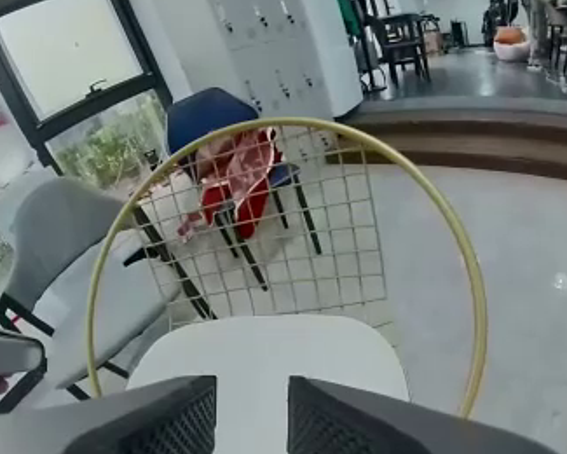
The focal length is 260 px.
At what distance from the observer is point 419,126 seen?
179.1 centimetres

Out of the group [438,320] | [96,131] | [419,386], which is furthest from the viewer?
[96,131]

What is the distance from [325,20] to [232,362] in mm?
2387

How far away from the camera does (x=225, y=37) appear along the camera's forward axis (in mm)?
1237

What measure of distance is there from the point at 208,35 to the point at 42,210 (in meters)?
1.181

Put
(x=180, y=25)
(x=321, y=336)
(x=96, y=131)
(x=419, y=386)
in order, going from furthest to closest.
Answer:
(x=96, y=131), (x=180, y=25), (x=419, y=386), (x=321, y=336)

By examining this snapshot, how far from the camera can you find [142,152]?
169.8 cm

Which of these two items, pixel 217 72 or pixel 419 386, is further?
pixel 217 72

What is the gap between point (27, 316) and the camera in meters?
0.539

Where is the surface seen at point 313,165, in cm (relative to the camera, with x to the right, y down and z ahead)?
(21.6, -44.8, 189.8)

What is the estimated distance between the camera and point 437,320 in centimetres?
75.6

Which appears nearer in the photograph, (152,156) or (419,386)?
(419,386)

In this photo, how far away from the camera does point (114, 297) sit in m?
0.617

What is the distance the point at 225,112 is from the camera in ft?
3.880

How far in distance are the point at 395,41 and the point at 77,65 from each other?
3002 millimetres

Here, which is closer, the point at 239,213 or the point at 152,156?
the point at 239,213

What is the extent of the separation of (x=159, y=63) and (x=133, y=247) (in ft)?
4.178

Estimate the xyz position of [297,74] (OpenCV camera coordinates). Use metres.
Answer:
(0.107, -1.032, 1.680)

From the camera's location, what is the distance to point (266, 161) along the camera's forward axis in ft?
3.443

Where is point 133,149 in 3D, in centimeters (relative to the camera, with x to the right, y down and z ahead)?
(-102.8, -56.0, 164.2)

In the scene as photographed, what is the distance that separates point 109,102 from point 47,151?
19.31 inches

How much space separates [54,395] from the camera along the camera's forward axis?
33.64 inches

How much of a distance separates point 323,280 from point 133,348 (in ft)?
3.026
